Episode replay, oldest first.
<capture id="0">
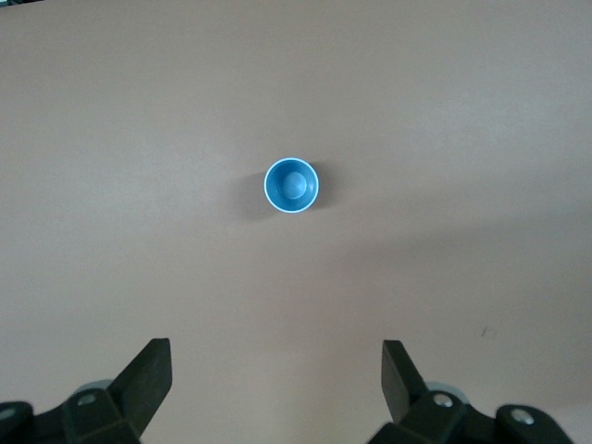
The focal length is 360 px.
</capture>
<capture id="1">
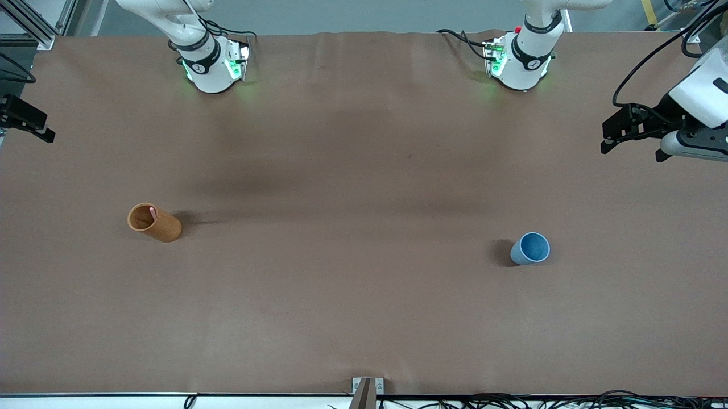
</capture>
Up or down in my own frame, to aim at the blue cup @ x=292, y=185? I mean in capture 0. Up
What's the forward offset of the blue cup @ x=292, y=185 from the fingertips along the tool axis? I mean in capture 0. 43.2 cm
